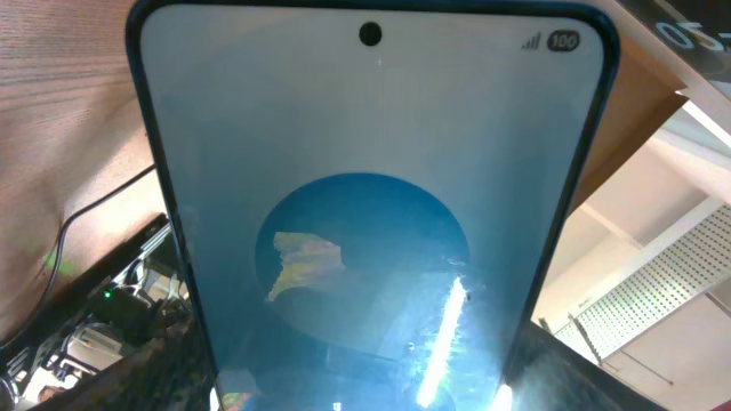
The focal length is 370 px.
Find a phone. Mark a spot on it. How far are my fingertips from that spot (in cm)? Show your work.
Where the fingertips would meet: at (362, 337), depth ≈ 9.5 cm
Phone: at (371, 129), depth ≈ 6.4 cm
Ahead = object depth - fingertip depth = 6.4 - 9.5 = -3.1 cm
Right of the fingertips ≈ 0.2 cm
Down from the fingertips ≈ -4.7 cm
Straight-line distance = sqrt(ahead^2 + right^2 + down^2) = sqrt((-3.1)^2 + 0.2^2 + (-4.7)^2) = 5.6 cm
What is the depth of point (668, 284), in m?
2.383
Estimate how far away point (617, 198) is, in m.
2.505
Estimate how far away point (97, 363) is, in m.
0.488
